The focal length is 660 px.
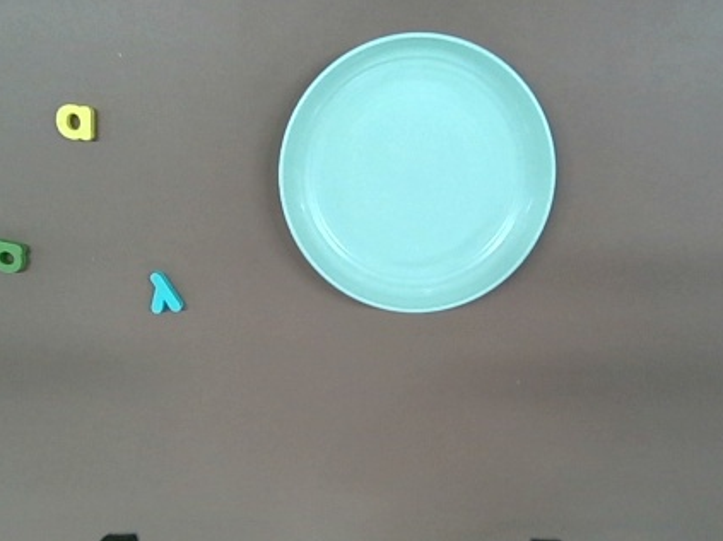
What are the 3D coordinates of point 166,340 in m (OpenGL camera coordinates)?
(-0.158, -0.057, -0.540)

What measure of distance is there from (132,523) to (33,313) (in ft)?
0.678

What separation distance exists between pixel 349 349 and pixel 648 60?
313 millimetres

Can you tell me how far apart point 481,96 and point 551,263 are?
0.461ft

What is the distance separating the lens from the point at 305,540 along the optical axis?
1.923 feet

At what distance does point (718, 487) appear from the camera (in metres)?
0.565

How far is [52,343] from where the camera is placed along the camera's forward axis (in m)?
0.543

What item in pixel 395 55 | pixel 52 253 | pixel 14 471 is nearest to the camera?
pixel 395 55

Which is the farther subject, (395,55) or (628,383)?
(628,383)

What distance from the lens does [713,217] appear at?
507 millimetres

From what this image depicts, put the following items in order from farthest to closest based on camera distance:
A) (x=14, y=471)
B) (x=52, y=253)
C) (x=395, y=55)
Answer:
(x=14, y=471) → (x=52, y=253) → (x=395, y=55)

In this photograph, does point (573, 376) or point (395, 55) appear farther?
point (573, 376)

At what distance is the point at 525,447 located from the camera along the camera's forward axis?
55.9 centimetres

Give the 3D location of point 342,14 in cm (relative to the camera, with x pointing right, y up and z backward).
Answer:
(-1.3, 18.0, -47.8)

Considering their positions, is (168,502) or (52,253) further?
(168,502)

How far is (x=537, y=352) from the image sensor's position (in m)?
0.537

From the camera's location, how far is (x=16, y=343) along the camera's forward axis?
0.543 m

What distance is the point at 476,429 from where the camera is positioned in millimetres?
555

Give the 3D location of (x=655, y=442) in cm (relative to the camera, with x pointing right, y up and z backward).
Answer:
(25.5, -15.0, -55.5)

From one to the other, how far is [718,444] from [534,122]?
1.080 ft

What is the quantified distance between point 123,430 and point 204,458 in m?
0.071

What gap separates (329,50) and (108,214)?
20.8 cm

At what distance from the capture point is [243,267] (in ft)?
1.719
